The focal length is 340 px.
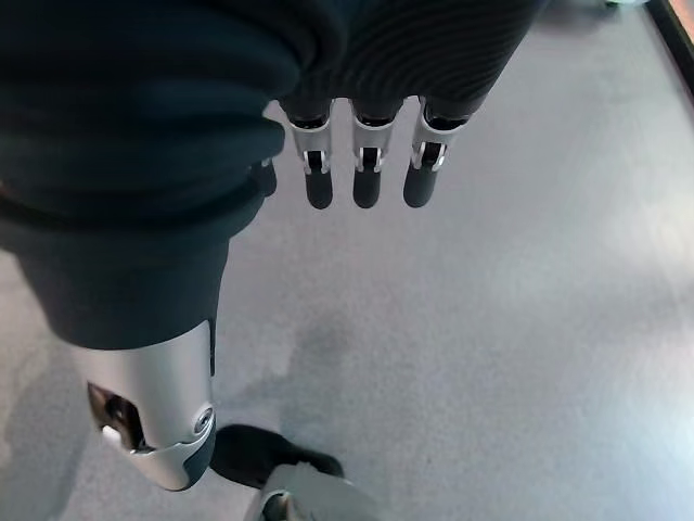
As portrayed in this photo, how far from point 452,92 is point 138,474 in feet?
1.945

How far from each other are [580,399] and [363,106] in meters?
0.691

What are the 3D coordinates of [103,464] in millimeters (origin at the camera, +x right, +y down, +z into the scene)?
(-319, 262, 478)

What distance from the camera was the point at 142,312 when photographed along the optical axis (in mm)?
74

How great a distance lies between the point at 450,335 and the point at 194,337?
587 millimetres

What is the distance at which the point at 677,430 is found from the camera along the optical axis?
0.605 metres

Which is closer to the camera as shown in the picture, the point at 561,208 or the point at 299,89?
the point at 299,89

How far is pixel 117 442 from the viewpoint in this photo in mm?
96

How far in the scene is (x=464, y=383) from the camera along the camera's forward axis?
58.6 cm

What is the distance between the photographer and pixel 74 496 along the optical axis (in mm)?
461

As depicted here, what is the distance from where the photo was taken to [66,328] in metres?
0.074

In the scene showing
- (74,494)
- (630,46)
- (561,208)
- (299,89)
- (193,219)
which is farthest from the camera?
(630,46)

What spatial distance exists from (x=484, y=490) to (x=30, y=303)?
29.94 inches

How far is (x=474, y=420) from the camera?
56.9 cm

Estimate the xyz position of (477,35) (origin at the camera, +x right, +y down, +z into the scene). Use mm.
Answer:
(32, -52, 75)

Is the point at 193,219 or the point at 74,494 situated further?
the point at 74,494

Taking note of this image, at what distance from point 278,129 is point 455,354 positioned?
0.598 m

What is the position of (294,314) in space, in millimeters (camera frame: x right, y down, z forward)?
(-64, 65, 591)

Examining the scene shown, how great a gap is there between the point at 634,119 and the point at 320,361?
0.995 m

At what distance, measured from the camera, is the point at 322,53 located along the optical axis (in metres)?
0.067

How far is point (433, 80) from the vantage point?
3.50 inches

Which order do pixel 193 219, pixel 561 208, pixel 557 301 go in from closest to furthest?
pixel 193 219
pixel 557 301
pixel 561 208

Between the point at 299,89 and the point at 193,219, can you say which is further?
the point at 299,89
